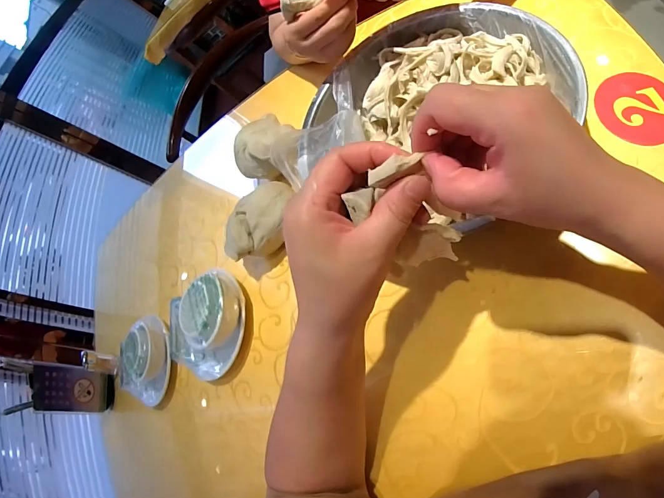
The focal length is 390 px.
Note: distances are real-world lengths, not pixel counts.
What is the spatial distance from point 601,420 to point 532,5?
1.614ft

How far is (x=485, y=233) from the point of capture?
33.3cm

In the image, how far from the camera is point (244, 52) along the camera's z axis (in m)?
1.430

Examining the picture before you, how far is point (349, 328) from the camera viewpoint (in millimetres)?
232

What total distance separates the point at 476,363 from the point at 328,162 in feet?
0.718

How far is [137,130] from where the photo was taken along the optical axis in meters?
1.653

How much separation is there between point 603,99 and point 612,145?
56mm

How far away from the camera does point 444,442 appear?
0.304 m

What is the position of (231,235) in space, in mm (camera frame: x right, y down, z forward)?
(-124, -18, 462)

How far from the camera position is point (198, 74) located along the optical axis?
0.889 m

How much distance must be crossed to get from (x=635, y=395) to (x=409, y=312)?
22.3cm

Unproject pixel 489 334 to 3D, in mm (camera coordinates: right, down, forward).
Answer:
(137, 75, 310)

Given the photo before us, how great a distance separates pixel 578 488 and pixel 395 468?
0.598ft

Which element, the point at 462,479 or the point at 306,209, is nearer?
the point at 306,209

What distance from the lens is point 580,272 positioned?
0.276m

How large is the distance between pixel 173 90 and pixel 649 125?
7.348ft

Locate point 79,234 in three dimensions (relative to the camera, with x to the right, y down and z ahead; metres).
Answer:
(-0.999, -0.091, 1.262)

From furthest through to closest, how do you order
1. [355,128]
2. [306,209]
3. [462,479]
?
[355,128], [462,479], [306,209]

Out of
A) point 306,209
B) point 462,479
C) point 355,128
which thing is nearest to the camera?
point 306,209

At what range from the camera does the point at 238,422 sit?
459mm

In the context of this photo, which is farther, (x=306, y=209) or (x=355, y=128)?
(x=355, y=128)

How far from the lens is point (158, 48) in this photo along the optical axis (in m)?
1.425
